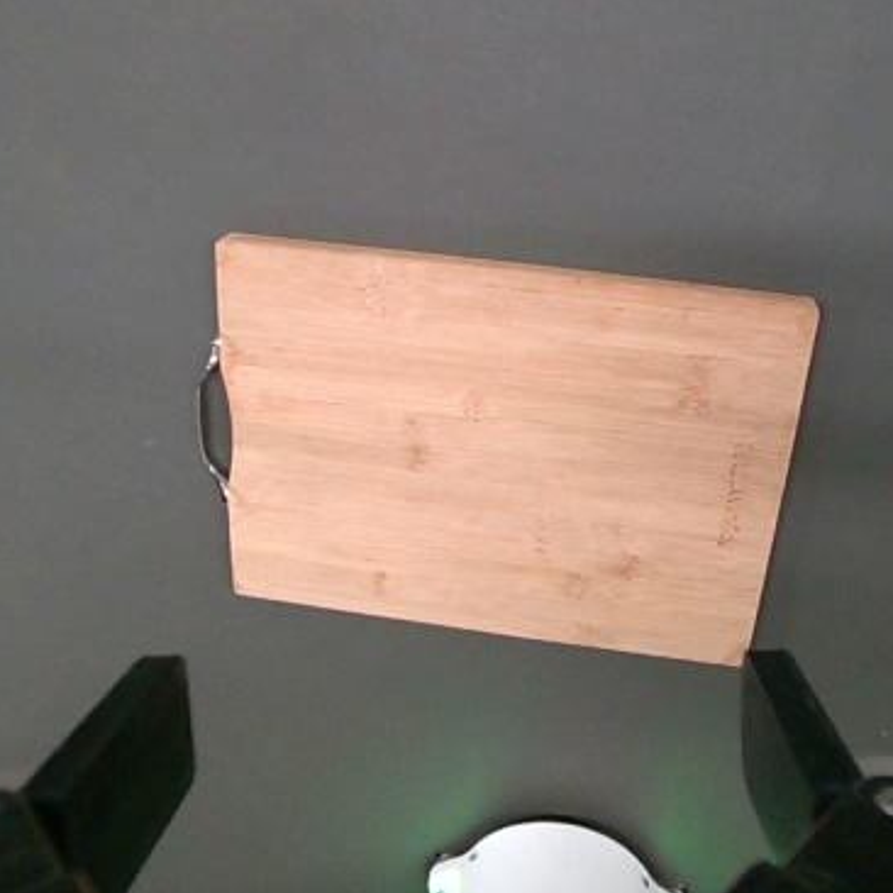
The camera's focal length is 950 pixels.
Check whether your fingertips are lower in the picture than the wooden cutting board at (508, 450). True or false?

True.

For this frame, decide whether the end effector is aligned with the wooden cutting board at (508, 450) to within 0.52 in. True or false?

False.

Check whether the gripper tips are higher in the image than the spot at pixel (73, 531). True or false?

False.

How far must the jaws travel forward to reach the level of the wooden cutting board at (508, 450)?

15.2 in.

